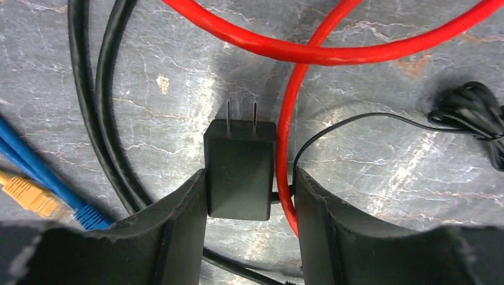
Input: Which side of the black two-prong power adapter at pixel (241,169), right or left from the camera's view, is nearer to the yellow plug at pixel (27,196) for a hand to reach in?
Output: left
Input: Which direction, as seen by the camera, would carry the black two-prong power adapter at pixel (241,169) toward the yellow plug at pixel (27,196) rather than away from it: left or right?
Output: left
